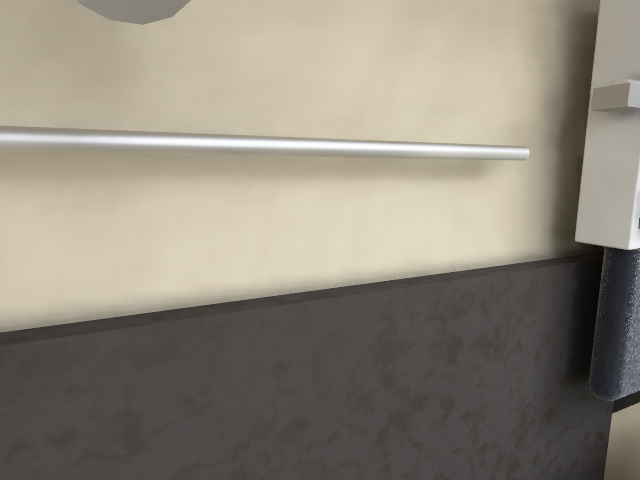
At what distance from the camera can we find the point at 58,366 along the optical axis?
0.677m

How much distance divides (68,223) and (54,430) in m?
0.333

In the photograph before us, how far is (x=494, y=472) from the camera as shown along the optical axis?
121.1cm

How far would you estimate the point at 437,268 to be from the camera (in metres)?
1.107

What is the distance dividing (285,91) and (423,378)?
0.723 m

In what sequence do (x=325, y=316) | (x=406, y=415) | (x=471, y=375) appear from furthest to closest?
(x=471, y=375)
(x=406, y=415)
(x=325, y=316)

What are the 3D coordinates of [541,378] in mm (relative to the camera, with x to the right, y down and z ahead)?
(637, 398, 1242)

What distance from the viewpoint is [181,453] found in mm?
790

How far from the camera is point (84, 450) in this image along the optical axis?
71.4 cm

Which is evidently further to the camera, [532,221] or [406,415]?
[532,221]

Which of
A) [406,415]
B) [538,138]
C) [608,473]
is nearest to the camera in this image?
[406,415]

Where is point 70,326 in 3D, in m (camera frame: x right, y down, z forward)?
(-0.415, 0.144, 0.719)

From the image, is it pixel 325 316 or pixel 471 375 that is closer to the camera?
pixel 325 316

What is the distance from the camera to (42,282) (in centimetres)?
72.0

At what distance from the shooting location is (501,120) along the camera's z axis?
1.128 meters

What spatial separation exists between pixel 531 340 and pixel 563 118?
25.04 inches

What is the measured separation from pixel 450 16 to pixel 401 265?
1.948 feet

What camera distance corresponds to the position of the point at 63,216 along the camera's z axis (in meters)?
0.719

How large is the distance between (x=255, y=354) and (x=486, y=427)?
0.725m

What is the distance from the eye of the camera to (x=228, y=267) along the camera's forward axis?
85.9cm

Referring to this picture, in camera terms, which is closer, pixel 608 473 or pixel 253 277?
pixel 253 277

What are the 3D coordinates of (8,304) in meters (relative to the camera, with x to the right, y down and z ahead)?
(-0.507, 0.105, 0.703)

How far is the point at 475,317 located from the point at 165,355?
2.416 feet
